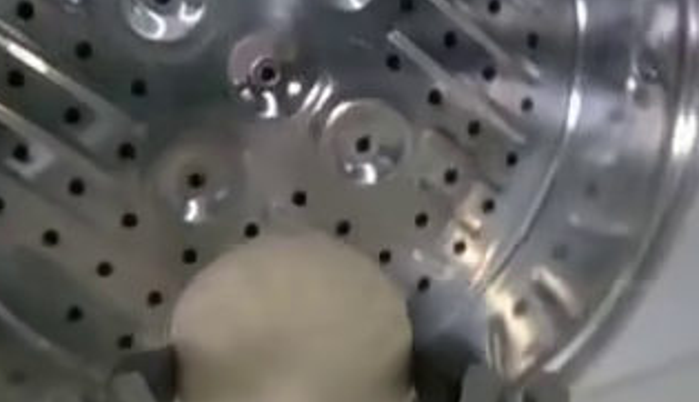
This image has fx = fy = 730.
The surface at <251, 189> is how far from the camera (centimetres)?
29.9 cm
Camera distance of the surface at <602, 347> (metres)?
0.286 m
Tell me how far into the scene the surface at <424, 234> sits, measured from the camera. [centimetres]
32.9 cm
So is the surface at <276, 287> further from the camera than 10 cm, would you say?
yep
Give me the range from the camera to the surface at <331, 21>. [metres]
0.294 m
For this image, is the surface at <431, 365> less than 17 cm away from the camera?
nope
